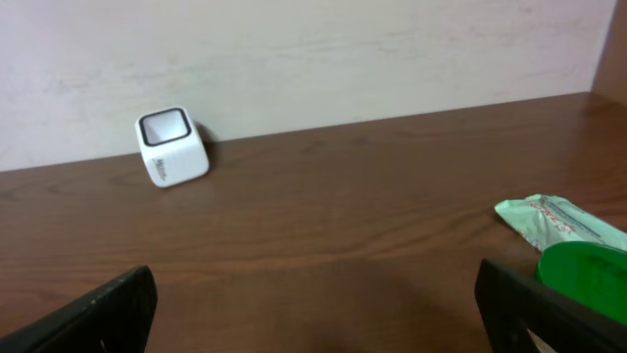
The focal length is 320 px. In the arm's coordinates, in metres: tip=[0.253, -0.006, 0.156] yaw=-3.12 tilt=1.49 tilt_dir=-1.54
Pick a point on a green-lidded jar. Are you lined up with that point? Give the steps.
Green-lidded jar: at (588, 279)
Spot straight below the gripper: below the image
Error right in the image ≈ 0.149 m
Error up in the image ≈ 0.065 m
Image right, in the arm's axes = (cos(yaw), sin(yaw)) = (cos(-3.12), sin(-3.12)) = (-1.000, -0.022)
Image up, in the arm's axes = (-sin(yaw), cos(yaw)) = (0.022, -1.000)
Move = error right × image right + error up × image up = 0.149 × (-1.000, -0.022) + 0.065 × (0.022, -1.000) = (-0.148, -0.068) m
Target = tip + move = (0.253, -0.006) + (-0.148, -0.068) = (0.105, -0.074) m
Length of the move = √((-0.148)² + (-0.068)²) = 0.163 m
Lined up (within 0.02 m)? 0.163 ≥ 0.02, so no
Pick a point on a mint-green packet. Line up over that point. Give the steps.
Mint-green packet: at (562, 221)
Spot straight below the gripper: below the image
Error right in the image ≈ 0.215 m
Error up in the image ≈ 0.168 m
Image right, in the arm's axes = (cos(yaw), sin(yaw)) = (cos(-3.12), sin(-3.12)) = (-1.000, -0.022)
Image up, in the arm's axes = (-sin(yaw), cos(yaw)) = (0.022, -1.000)
Move = error right × image right + error up × image up = 0.215 × (-1.000, -0.022) + 0.168 × (0.022, -1.000) = (-0.211, -0.173) m
Target = tip + move = (0.253, -0.006) + (-0.211, -0.173) = (0.042, -0.179) m
Length of the move = √((-0.211)² + (-0.173)²) = 0.273 m
Lined up before the move (within 0.02 m)? 0.273 ≥ 0.02, so no
